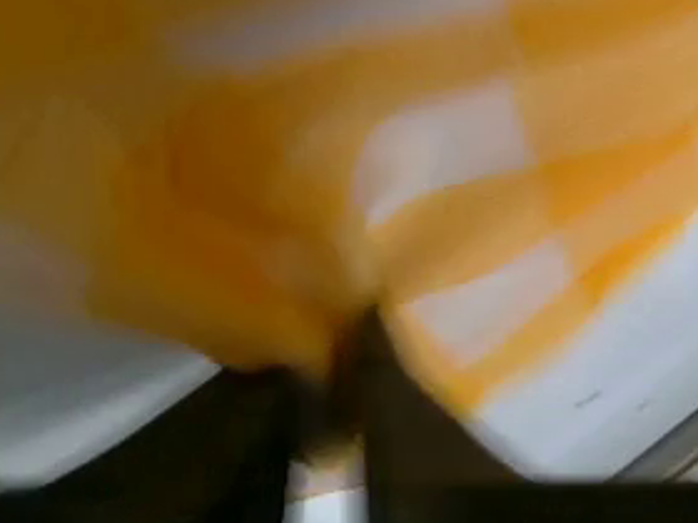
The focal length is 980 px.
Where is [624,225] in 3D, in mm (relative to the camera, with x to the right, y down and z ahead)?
(49, -6, 173)

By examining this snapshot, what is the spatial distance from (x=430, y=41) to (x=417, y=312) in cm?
5.0

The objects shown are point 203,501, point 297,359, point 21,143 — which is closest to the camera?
point 203,501

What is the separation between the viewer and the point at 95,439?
0.468 ft

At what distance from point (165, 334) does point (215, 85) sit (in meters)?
0.036

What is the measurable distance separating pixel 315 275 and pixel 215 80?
0.113 ft

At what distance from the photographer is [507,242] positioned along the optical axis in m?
0.157

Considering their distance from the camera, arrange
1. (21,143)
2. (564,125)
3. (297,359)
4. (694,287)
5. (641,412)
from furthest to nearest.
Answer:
(641,412), (694,287), (564,125), (297,359), (21,143)

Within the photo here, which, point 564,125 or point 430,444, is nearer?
point 430,444

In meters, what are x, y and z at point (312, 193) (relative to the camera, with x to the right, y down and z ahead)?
(-0.004, -0.009, 0.122)

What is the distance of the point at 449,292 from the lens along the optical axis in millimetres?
155

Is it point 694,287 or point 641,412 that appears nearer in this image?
point 694,287

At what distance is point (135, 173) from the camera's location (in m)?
0.107

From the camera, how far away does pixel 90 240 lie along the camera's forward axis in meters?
0.109

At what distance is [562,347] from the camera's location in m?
0.190

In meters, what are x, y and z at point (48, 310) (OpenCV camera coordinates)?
(-0.035, 0.006, 0.116)

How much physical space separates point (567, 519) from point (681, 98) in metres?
0.135

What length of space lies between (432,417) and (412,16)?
46 millimetres

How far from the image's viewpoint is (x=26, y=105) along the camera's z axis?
93mm

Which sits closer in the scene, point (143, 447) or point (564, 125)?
point (143, 447)

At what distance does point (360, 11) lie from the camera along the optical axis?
10.6 cm

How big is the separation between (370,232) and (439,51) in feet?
0.093

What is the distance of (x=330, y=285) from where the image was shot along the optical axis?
0.132 metres
